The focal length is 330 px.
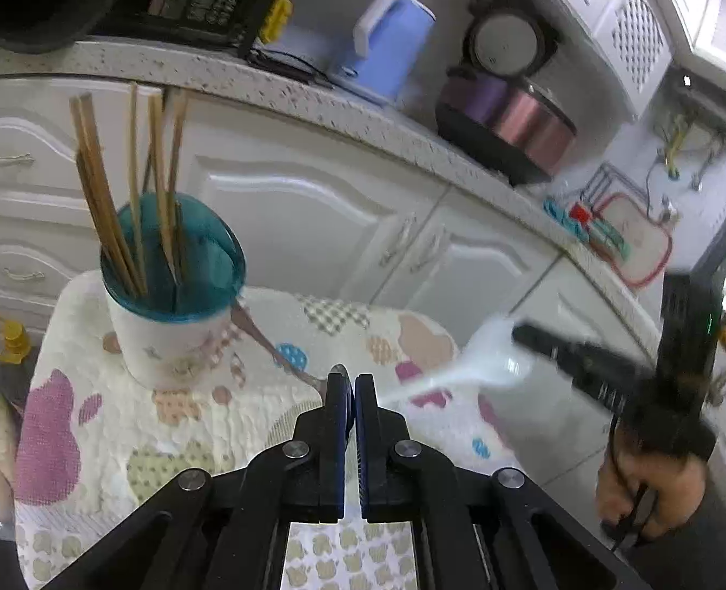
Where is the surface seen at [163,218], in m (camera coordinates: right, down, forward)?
(-0.165, -0.065, 0.236)

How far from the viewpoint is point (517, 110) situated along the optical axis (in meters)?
0.533

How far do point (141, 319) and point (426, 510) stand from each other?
0.206 metres

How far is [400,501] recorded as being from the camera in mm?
66

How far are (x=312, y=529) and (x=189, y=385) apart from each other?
17.2cm

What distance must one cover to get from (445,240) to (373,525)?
0.489 metres

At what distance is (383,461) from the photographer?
7.7cm

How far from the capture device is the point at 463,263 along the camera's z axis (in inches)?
26.14

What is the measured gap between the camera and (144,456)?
0.207 meters

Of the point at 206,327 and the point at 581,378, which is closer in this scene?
the point at 581,378

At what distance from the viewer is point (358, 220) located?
1.696 ft

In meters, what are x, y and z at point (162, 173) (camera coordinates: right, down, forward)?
(-0.160, -0.100, 0.221)

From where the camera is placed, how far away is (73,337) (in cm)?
23.6

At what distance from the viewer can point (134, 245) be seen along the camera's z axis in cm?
23.0

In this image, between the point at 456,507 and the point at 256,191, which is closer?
the point at 456,507

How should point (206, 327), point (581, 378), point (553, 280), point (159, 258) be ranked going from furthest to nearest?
point (553, 280) > point (159, 258) > point (206, 327) > point (581, 378)

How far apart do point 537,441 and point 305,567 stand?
0.756 meters

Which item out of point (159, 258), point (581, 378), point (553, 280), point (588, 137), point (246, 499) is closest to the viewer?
point (246, 499)

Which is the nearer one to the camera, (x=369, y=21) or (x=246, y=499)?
(x=246, y=499)

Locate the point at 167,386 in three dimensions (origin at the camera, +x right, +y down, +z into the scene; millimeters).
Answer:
(-173, 81, 253)

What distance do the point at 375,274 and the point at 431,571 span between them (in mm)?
577

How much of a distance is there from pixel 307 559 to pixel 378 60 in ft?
2.441

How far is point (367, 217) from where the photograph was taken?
518 millimetres
